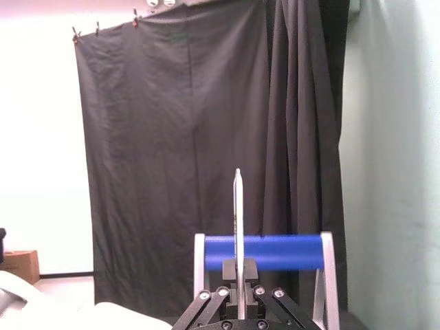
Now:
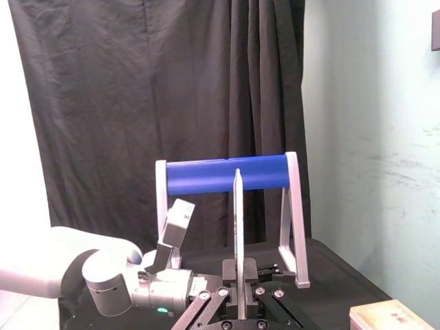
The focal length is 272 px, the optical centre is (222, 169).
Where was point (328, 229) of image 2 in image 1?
[367, 289]
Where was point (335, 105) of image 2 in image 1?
[375, 163]
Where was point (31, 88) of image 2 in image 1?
[87, 132]
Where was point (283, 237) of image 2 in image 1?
[317, 312]
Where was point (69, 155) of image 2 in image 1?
[114, 194]
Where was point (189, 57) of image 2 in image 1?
[229, 110]
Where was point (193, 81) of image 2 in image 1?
[232, 133]
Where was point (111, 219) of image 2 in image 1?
[148, 258]
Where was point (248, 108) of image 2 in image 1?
[285, 164]
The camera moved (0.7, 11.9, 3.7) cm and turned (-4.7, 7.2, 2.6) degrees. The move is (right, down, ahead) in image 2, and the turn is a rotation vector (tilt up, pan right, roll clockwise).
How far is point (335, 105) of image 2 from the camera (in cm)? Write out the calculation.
In image 1: (375, 163)
Lens distortion: small
Corrected for the turn = (375, 163) rotated by (4.7, -7.2, -2.6) degrees = (333, 136)
Disparity in y = 136 - 105 = 31 px
Pixels from centre = 136 - 169 = -33 px
Depth = (focal length * move down - pixels from centre * move ahead) / disparity = (272 * 11.9 - (-33) * 3.7) / 31 = (3236.8 - (-122.1)) / 31 = 3358.9 / 31 = 108.4 cm
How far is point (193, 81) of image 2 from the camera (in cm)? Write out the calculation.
In image 1: (232, 133)
Lens distortion: small
Corrected for the turn = (232, 133) rotated by (4.7, -7.2, -2.6) degrees = (195, 110)
Disparity in y = 110 - 81 = 29 px
Pixels from centre = 110 - 169 = -59 px
Depth = (focal length * move down - pixels from centre * move ahead) / disparity = (272 * 11.9 - (-59) * 3.7) / 29 = (3236.8 - (-218.3)) / 29 = 3455.1 / 29 = 119.1 cm
